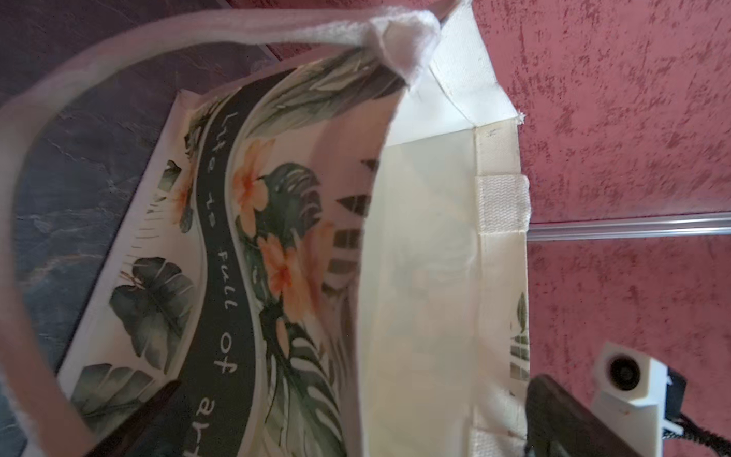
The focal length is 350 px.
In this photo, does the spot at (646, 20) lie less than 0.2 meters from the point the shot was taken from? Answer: No
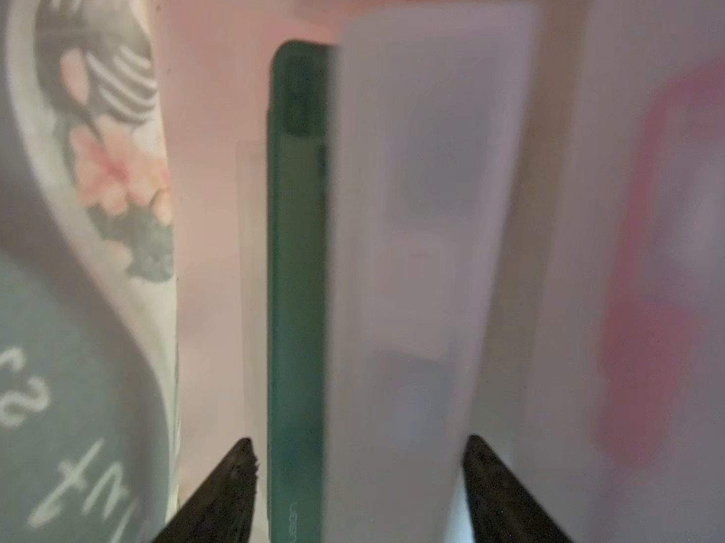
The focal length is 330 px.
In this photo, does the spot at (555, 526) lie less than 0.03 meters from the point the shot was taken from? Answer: No
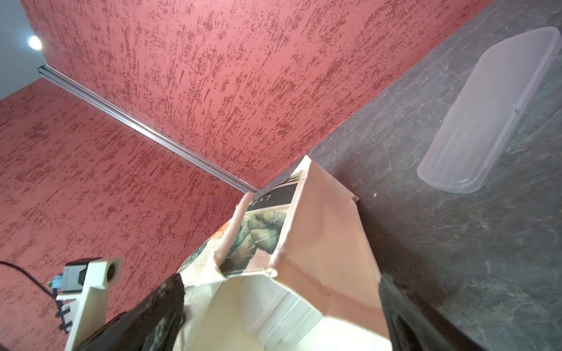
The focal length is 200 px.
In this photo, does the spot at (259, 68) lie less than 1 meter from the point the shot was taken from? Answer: Yes
